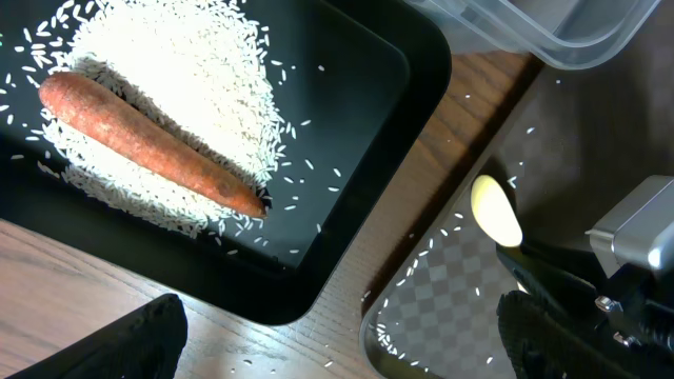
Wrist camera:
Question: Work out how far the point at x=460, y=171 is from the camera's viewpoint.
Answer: 0.23 meters

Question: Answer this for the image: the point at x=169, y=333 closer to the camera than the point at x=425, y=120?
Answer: yes

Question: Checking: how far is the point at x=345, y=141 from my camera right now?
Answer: 0.21 meters

